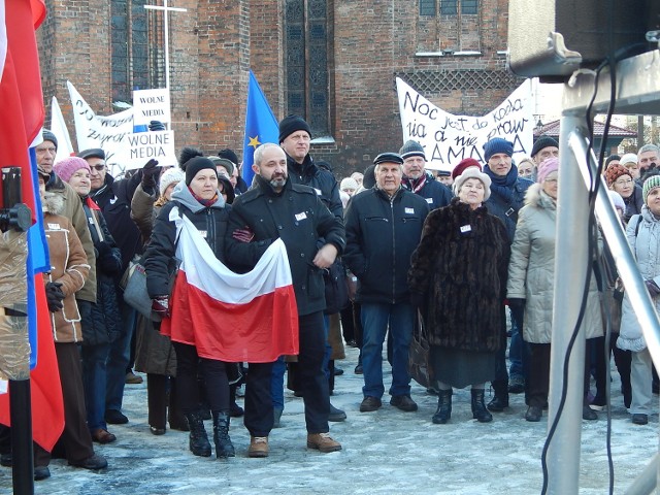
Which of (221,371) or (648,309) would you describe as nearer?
(648,309)

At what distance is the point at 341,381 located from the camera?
34.1ft

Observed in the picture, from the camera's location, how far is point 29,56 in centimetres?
504

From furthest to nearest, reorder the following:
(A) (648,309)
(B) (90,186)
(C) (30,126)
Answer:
(B) (90,186) → (C) (30,126) → (A) (648,309)

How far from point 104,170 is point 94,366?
87.1 inches

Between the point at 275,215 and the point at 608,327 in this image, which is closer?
the point at 608,327

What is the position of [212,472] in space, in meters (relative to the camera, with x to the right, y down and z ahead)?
(-0.74, 1.42, 6.99)

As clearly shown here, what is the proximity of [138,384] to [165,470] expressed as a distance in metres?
3.49

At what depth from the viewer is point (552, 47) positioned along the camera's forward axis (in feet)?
9.36

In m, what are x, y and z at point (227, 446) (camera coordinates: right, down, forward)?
(-0.68, 1.32, 7.39)

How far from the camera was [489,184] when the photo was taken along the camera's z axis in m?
8.67

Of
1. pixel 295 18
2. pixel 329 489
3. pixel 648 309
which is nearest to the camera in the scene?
pixel 648 309

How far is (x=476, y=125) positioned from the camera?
1530cm

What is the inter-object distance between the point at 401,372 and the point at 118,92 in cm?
1624

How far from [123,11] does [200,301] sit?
17.7 metres

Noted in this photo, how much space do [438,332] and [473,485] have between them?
2.08 meters

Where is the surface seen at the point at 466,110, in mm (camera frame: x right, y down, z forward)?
(3359, -3359, 27312)

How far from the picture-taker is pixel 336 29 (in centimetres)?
2769

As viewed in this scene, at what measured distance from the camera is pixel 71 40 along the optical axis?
2255 cm

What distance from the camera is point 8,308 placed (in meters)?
4.16

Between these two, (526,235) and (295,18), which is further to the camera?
(295,18)

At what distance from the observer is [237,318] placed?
24.5ft

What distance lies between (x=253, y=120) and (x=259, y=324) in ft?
17.8
